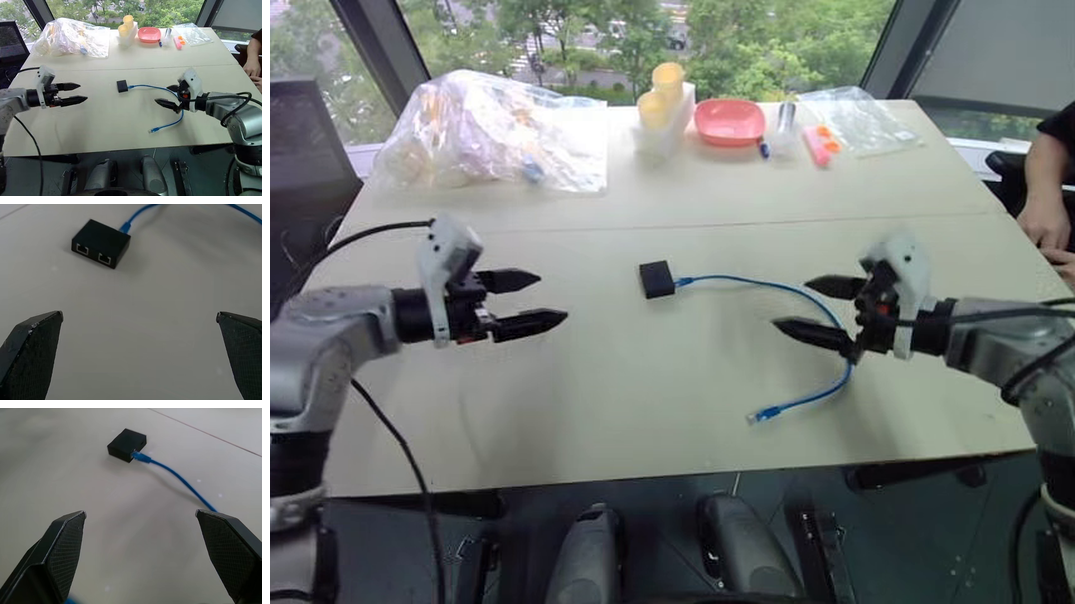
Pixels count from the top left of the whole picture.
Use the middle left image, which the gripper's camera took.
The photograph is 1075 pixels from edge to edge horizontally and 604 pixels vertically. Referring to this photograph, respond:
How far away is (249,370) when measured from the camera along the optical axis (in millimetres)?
77

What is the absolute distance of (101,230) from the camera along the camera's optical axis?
241 millimetres

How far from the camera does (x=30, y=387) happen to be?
0.065m

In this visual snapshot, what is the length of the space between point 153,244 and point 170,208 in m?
0.079

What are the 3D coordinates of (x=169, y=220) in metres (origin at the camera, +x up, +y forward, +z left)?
(0.101, 0.283, -0.047)

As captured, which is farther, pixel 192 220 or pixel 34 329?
pixel 192 220

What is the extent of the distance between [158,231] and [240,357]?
209mm

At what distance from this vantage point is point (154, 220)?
0.908 feet

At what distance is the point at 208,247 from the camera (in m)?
0.270

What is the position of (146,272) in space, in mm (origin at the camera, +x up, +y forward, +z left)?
(29, 228, -15)

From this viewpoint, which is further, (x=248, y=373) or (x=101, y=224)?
(x=101, y=224)

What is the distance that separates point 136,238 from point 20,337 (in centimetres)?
20.5

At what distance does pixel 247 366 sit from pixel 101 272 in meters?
0.162

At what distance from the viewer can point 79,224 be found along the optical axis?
0.824 feet

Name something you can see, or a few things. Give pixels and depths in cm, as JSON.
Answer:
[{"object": "box", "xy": [100, 251], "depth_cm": 22.2}]

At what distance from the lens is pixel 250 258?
27.4cm

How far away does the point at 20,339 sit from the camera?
0.066 m

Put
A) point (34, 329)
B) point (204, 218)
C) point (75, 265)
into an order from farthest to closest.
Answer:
point (204, 218) > point (75, 265) > point (34, 329)
